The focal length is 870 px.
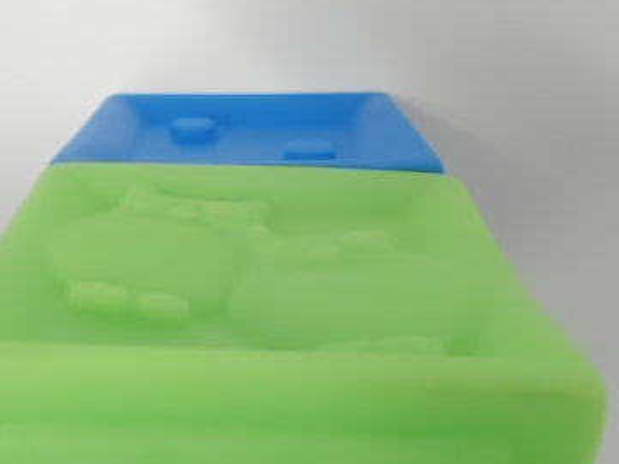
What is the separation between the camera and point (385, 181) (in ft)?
0.355

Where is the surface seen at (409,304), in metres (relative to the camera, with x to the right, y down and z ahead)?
(0.009, 0.007, 0.083)

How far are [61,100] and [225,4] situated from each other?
0.120 feet

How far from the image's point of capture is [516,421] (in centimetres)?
7.5

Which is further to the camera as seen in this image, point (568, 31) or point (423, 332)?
point (568, 31)

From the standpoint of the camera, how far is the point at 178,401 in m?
0.072

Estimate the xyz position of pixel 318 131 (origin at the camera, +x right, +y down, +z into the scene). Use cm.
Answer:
(0.2, -1.7, 15.1)

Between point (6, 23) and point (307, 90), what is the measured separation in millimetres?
58

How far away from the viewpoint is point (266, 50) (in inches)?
6.44

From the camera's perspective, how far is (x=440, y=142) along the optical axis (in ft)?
0.562

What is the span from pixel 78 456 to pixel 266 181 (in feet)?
0.138

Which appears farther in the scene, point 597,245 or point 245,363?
point 597,245

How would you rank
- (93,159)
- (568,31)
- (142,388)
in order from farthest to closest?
(568,31)
(93,159)
(142,388)

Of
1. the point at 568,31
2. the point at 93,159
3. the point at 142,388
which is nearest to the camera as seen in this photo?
the point at 142,388

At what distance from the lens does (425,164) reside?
0.396ft

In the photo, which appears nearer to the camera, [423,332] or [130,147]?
[423,332]

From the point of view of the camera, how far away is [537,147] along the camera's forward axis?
173 mm

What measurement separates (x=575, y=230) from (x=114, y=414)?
127 millimetres

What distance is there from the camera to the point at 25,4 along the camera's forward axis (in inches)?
6.24

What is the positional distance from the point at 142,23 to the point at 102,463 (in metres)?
0.105

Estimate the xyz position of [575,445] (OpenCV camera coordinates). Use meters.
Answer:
(0.022, 0.018, 0.076)

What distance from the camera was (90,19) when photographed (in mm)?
160

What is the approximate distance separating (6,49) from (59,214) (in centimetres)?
7.9
